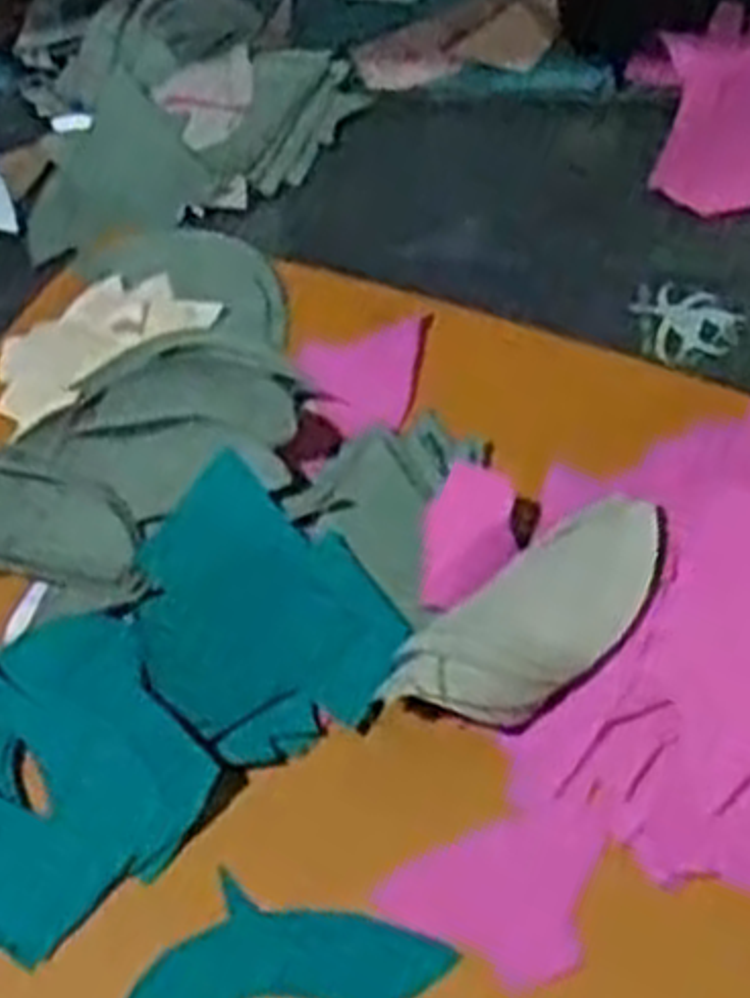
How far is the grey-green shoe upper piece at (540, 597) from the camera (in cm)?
58.8
